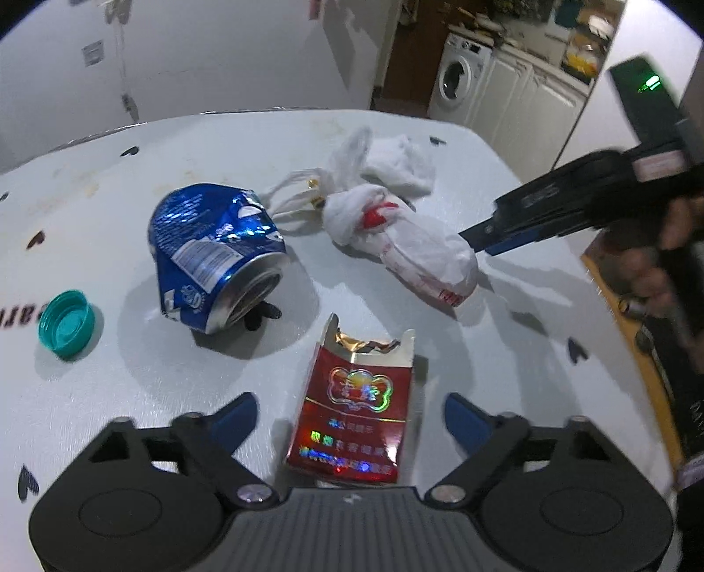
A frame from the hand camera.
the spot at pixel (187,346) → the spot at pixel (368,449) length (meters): 0.126
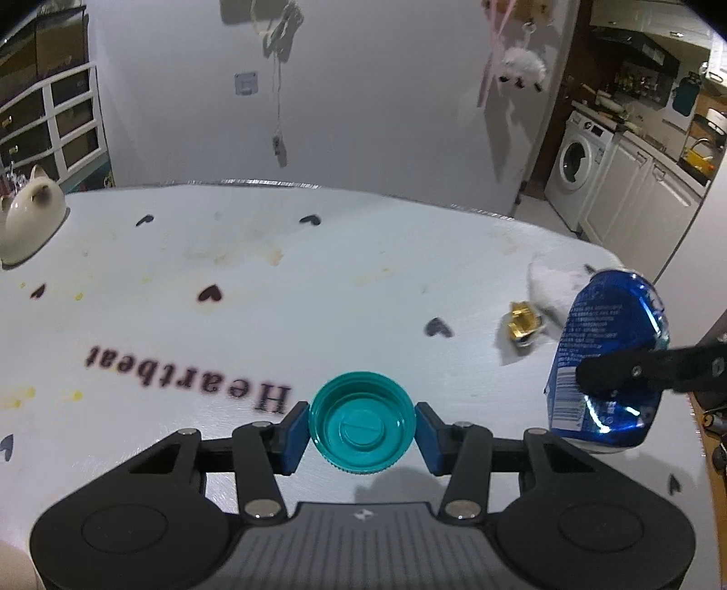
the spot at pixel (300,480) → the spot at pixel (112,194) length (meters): 0.597
